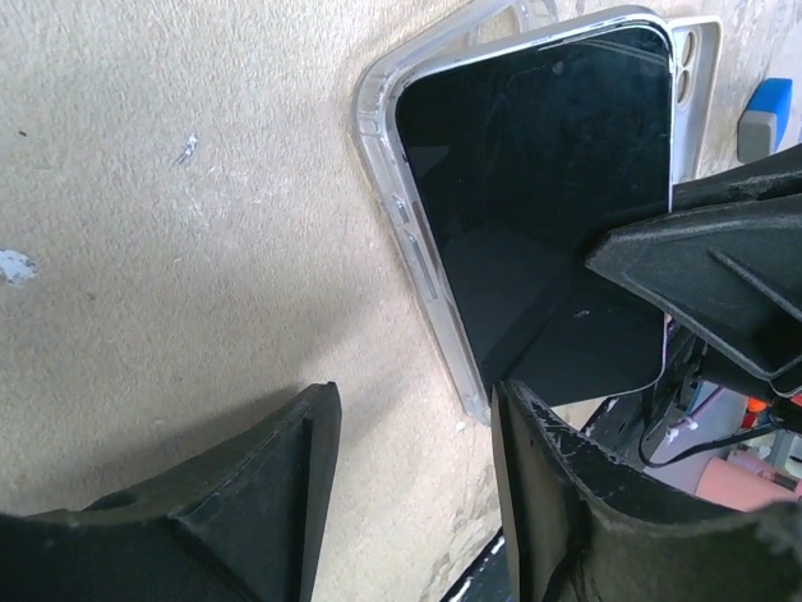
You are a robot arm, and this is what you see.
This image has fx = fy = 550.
How far is the phone at (534, 116) from my fingertips (cm)? Roughly is fine. Digits only. 8
